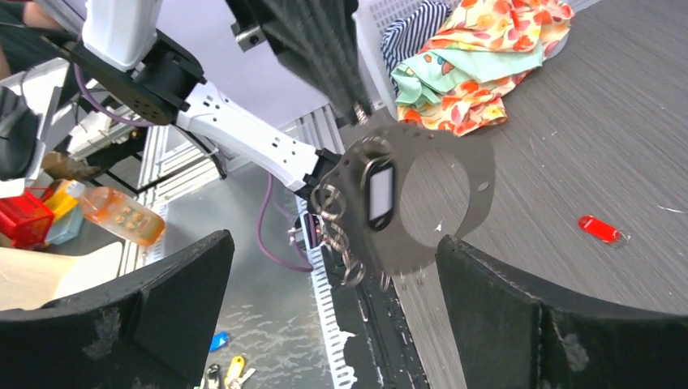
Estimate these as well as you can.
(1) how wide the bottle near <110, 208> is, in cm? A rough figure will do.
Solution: Roughly 8 cm
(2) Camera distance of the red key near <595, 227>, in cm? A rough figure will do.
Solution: Roughly 47 cm
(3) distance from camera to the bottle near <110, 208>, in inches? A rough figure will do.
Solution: Roughly 28 in
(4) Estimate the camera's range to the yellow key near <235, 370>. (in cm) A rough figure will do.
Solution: Roughly 56 cm
